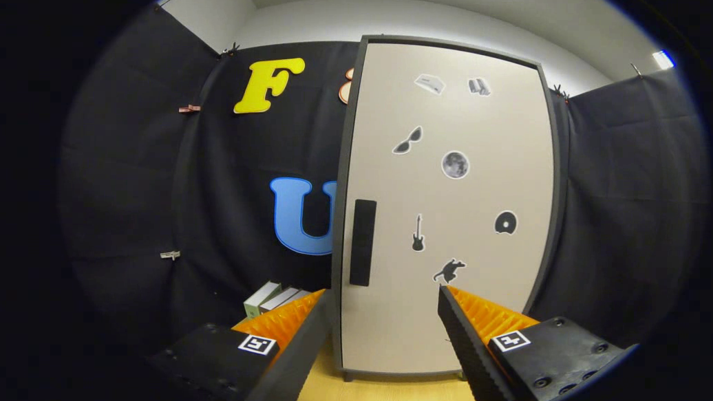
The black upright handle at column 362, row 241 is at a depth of 329 mm.
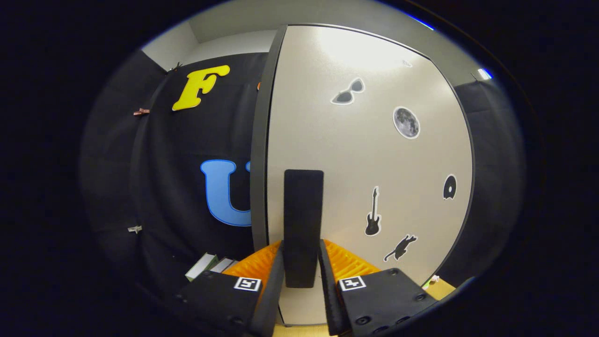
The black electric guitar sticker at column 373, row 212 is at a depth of 138 mm.
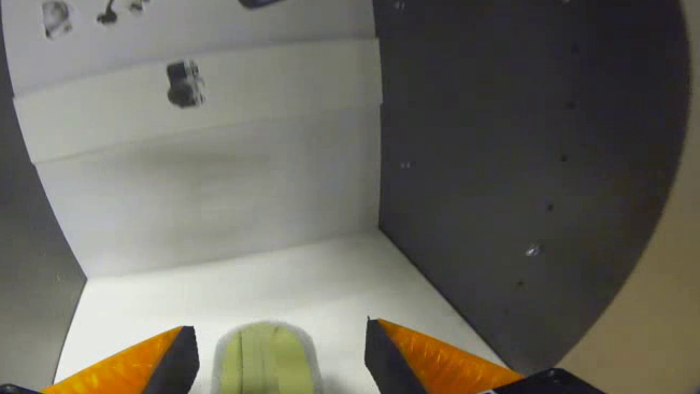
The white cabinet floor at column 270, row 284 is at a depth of 320 mm.
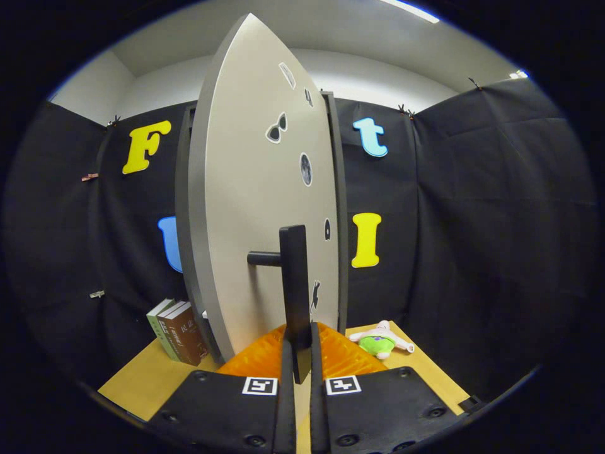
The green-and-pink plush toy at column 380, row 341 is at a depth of 627 mm.
